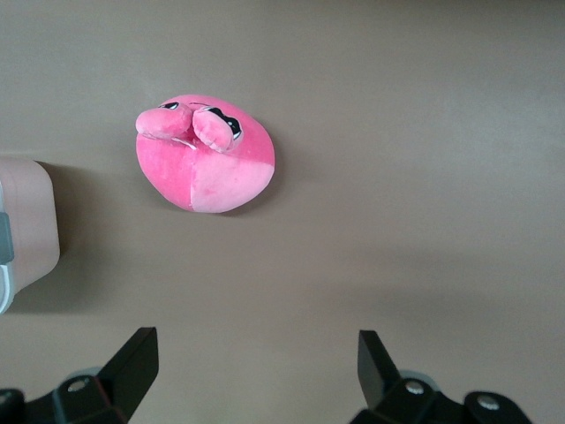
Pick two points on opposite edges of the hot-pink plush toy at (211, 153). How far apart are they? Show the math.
True span ≈ 18.4 cm
Edges: (137, 153), (274, 153)
Apparent span = 274 - 137 = 137 px
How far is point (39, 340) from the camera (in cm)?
60.1
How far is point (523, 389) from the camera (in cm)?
59.6
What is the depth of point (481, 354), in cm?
58.8
